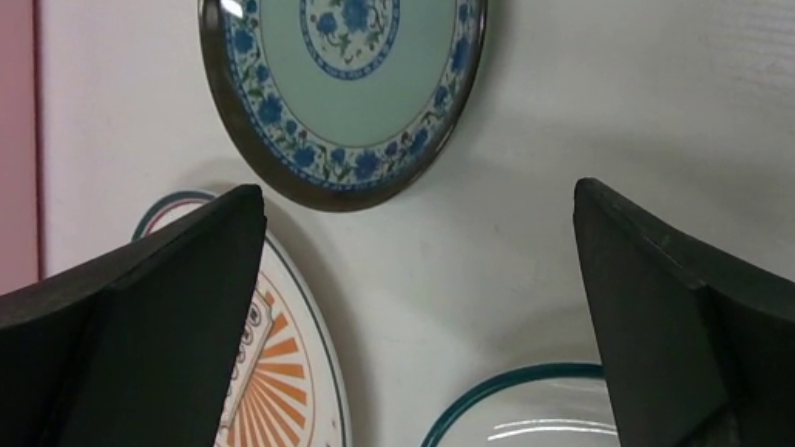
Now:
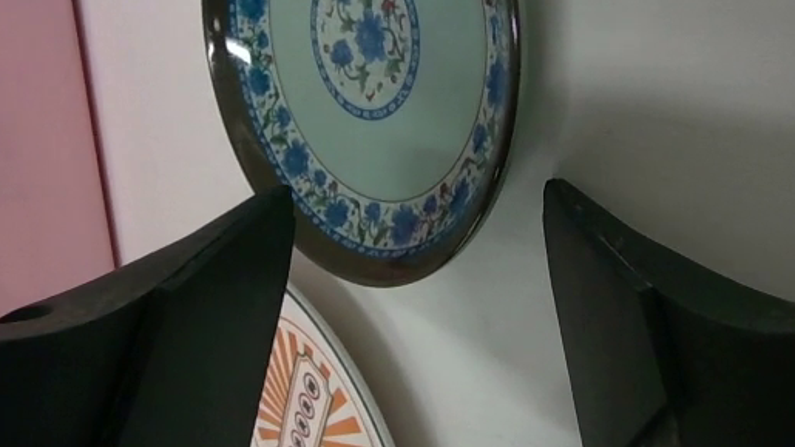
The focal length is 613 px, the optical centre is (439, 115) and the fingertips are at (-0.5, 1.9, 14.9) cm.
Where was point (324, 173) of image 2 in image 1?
[296, 123]
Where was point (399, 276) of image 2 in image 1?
[356, 204]
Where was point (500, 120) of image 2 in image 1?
[461, 81]
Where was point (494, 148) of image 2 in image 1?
[454, 102]
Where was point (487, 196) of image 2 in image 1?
[439, 140]
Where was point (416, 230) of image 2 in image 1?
[377, 168]
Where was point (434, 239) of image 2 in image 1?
[394, 174]
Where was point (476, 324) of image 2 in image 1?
[416, 247]
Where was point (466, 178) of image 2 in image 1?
[426, 126]
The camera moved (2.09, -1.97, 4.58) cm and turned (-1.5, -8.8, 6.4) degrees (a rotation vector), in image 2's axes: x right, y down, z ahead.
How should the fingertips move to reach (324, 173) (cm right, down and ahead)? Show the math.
Match in image 1: (296, 123)
Lens distortion: small
Without the rotation = (296, 123) rotated by (1.5, 8.8, -6.4) degrees = (393, 117)
Shift in x = 393 - 324 = 69 px
Pixels from centre = 393 - 439 = -46 px
Depth = (focal length · move right - pixels from centre · move ahead) / shift = (613 · 2.09 - (-46) · 4.58) / 69 = (1281.17 - (-210.68)) / 69 = 1491.85 / 69 = 21.6 cm
Right of the camera = (x - centre x) · depth / focal length = (324 - 439) · 21.6 / 613 = -4.1 cm
Down from the camera = (y - centre y) · depth / focal length = (173 - 115) · 21.6 / 613 = 2.0 cm
Offset = (right, down, depth) - fingertips = (-4.1, 2.0, 21.6) - (-0.5, 1.9, 14.9) = (-3.6, 0.1, 6.7) cm
Would the fingertips close on that exact spot? no
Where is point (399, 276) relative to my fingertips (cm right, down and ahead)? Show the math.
Match in image 1: (356, 204)
Lens distortion: small
Without the rotation = (356, 204) rotated by (1.5, 8.8, -6.4) degrees = (460, 190)
Shift in y = 190 - 276 = -86 px
Pixels from centre = 190 - 115 = 75 px
Depth = (focal length · move down - pixels from centre · move ahead) / shift = (613 · (-1.97) - 75 · 4.58) / (-86) = (-1207.61 - 343.5) / (-86) = -1551.11 / (-86) = 18.0 cm
Right of the camera = (x - centre x) · depth / focal length = (399 - 439) · 18.0 / 613 = -1.2 cm
Down from the camera = (y - centre y) · depth / focal length = (276 - 115) · 18.0 / 613 = 4.7 cm
Offset = (right, down, depth) - fingertips = (-1.2, 4.7, 18.0) - (-0.5, 1.9, 14.9) = (-0.7, 2.8, 3.1) cm
Would the fingertips close on that exact spot? no
